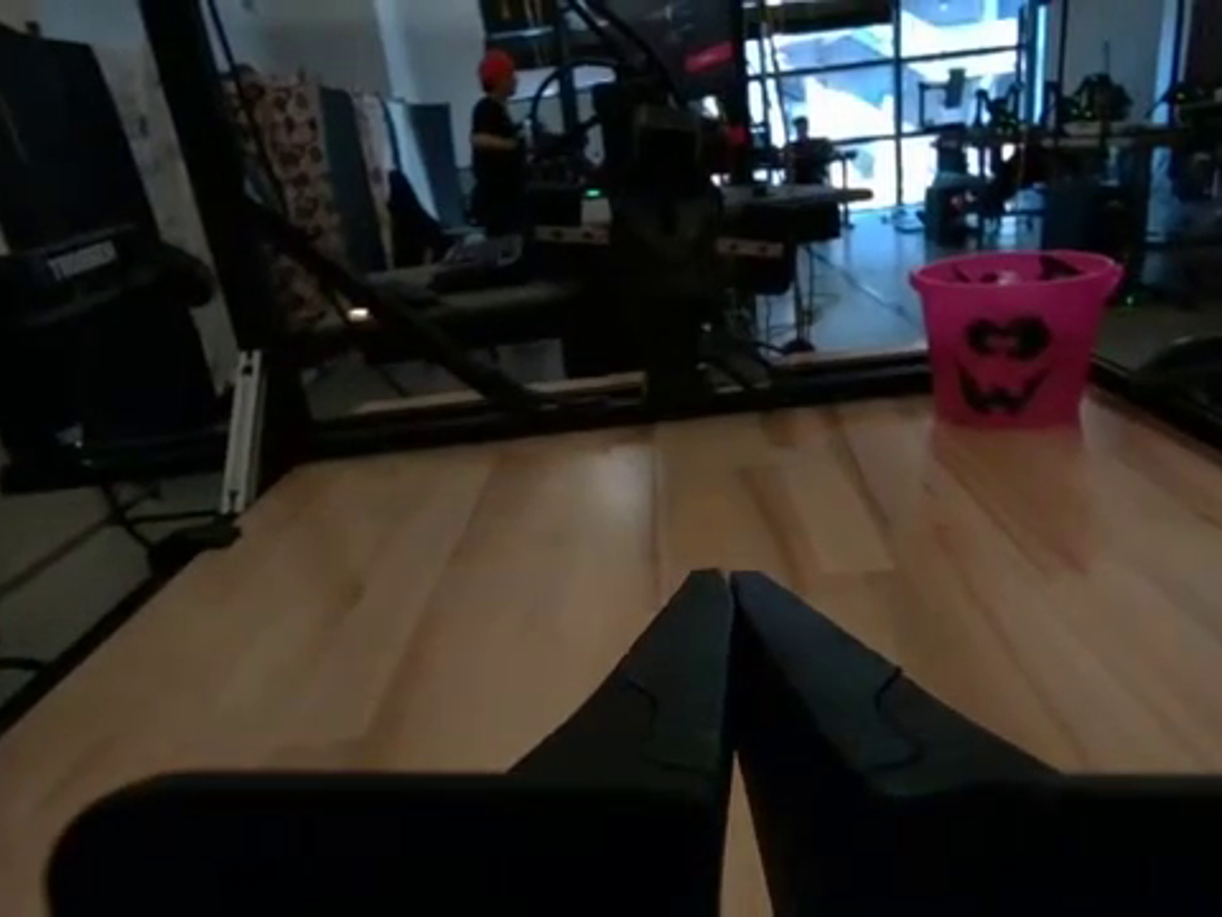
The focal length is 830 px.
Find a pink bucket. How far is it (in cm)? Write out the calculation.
Position in the image: (1014, 304)
Edges: (930, 340), (1095, 340)
Span in pixels = 1095 - 930 = 165 px
True span ≈ 11.9 cm
Depth = focal length · true span / span in pixels = 830 · 11.9 / 165 = 59.9 cm
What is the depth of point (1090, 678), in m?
0.358
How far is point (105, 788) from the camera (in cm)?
36.1
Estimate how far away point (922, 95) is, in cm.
449.8
